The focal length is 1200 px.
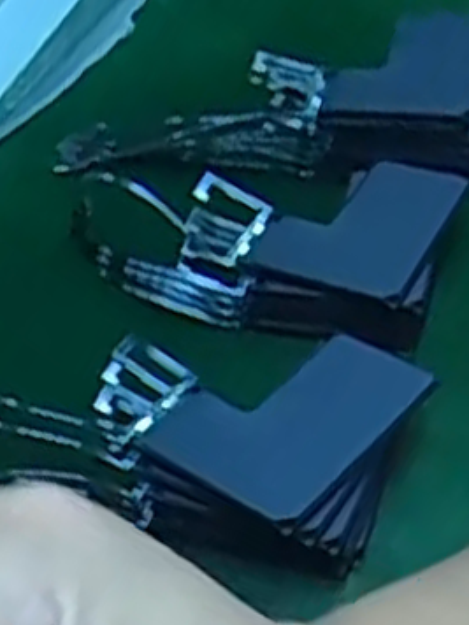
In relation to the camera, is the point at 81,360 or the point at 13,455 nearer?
the point at 13,455

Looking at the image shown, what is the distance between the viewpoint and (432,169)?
481mm

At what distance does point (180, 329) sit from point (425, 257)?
0.307 feet

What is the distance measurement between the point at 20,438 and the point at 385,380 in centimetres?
11.6

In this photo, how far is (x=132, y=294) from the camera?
44.0cm

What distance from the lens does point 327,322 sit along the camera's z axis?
426mm

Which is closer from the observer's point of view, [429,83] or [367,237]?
[367,237]

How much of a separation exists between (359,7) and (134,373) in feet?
1.31

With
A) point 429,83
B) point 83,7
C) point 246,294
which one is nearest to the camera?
point 246,294

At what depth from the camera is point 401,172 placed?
18.28 inches

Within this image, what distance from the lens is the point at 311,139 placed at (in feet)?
1.62

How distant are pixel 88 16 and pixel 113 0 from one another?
0.02m

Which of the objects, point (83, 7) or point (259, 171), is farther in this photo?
point (83, 7)

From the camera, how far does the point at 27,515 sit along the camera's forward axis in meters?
0.17

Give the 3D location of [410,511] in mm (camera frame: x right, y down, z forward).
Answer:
(54, 61, 370)

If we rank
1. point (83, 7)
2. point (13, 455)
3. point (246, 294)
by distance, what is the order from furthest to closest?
point (83, 7) → point (246, 294) → point (13, 455)

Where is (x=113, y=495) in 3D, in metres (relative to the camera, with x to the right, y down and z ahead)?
(-0.037, 0.055, 0.359)

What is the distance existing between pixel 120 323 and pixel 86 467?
98 millimetres

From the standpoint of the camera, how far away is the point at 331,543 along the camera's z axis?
0.34 m

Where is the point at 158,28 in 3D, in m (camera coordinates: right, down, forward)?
(-0.038, -0.138, 0.610)

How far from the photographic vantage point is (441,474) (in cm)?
38.2

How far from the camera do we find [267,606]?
0.36 m

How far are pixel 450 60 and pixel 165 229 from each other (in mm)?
146
